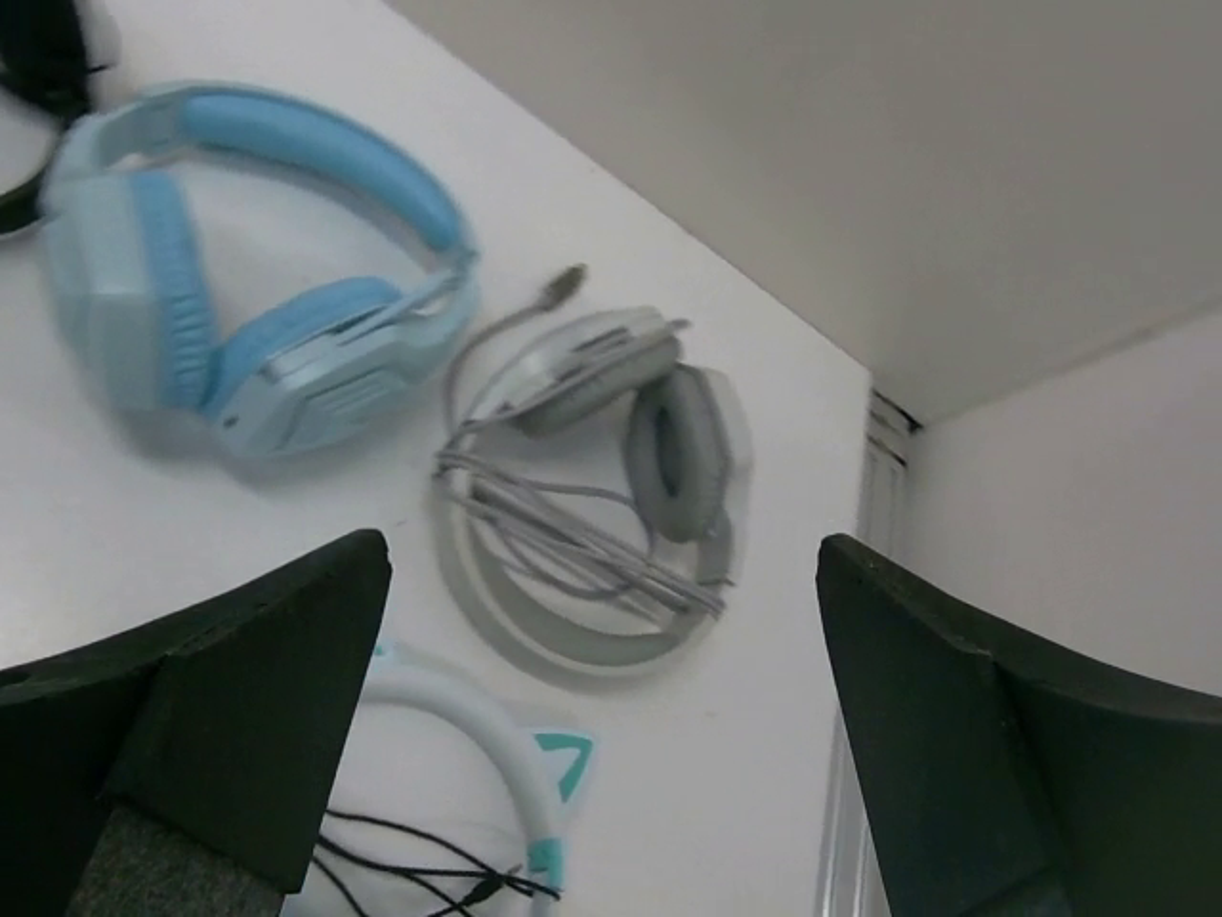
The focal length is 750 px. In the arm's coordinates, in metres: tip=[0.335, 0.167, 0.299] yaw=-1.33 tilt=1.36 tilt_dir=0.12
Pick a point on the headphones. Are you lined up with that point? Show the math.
Headphones: at (329, 362)
Going straight down, the gripper lands at: (323, 706)
Offset right in the image ≈ -0.039 m
Offset up in the image ≈ 0.134 m
Image right, in the arm's axes = (cos(yaw), sin(yaw)) = (cos(-1.33), sin(-1.33)) = (0.238, -0.971)
Image up, in the arm's axes = (-sin(yaw), cos(yaw)) = (0.971, 0.238)
Move = offset right * image right + offset up * image up = -0.039 * (0.238, -0.971) + 0.134 * (0.971, 0.238) = (0.121, 0.070) m
Target = tip + move = (0.335, 0.167) + (0.121, 0.070) = (0.456, 0.237) m
Distance to move = sqrt(0.121^2 + 0.070^2) = 0.140 m
Lined up (within 0.02 m)? 0.140 >= 0.02, so no
